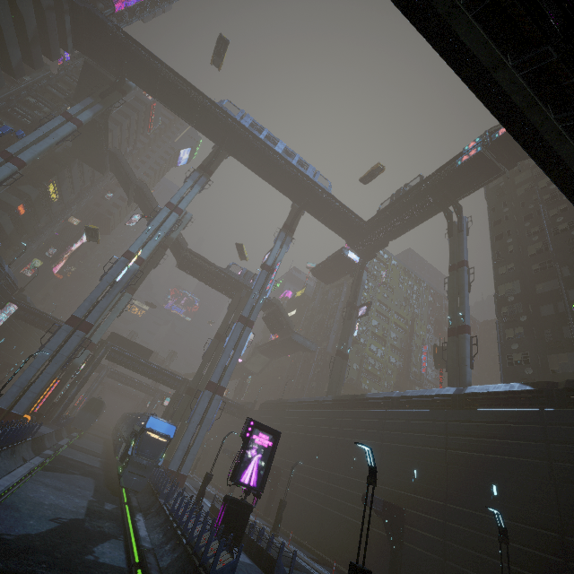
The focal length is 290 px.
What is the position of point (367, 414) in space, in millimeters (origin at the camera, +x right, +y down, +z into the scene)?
(7849, 12497, 28062)

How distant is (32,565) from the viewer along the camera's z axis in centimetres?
965

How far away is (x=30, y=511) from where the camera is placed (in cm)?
1355

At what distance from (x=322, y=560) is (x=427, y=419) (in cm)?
1331

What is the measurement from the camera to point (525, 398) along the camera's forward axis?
1853cm

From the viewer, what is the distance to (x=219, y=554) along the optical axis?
10906 mm

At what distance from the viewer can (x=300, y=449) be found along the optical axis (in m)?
34.1

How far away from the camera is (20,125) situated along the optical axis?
143 ft

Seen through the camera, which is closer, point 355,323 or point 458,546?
point 458,546

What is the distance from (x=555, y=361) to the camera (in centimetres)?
2741

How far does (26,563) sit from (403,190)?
160 ft

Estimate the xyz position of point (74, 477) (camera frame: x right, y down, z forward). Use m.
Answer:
(-16.48, 14.81, 22.30)

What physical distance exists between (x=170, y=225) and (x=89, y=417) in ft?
114

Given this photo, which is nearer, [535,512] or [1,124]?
[535,512]

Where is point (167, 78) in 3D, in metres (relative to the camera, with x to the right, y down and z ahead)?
(-16.04, -27.93, 38.44)

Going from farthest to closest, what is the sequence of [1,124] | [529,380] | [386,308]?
1. [386,308]
2. [1,124]
3. [529,380]

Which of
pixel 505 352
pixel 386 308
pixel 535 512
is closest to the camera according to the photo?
pixel 535 512

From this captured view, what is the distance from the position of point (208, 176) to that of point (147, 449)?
35510 mm

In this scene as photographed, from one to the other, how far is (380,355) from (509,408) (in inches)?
1798

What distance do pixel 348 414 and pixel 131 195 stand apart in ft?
166

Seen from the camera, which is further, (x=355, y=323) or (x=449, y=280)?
(x=355, y=323)

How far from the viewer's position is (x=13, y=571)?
8.98 meters

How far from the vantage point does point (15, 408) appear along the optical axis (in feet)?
79.6
